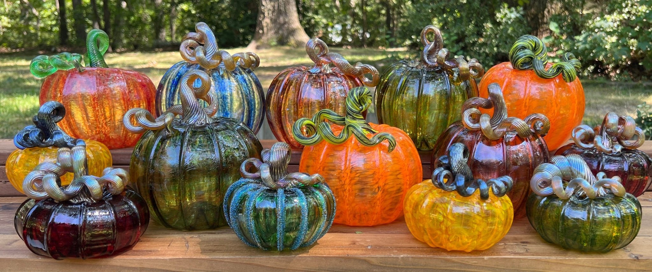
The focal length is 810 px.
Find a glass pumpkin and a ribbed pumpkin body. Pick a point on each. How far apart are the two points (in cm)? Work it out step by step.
Glass pumpkin: pixel (189, 157), depth ≈ 98.5 cm
Ribbed pumpkin body: pixel (83, 225), depth ≈ 90.8 cm
Offset in the image plane ≈ 12.8 cm
Depth offset = 98.5 − 90.8 = 7.7 cm
Straight-line distance = √(offset in the image plane² + depth offset²) = √(12.8² + 7.7²) = 14.9 cm
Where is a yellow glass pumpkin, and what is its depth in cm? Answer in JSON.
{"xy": [458, 206], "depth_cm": 93.2}
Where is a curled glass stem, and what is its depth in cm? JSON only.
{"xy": [81, 180], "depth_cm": 90.8}
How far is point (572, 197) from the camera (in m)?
0.943
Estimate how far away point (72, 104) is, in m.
1.146
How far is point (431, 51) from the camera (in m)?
1.146
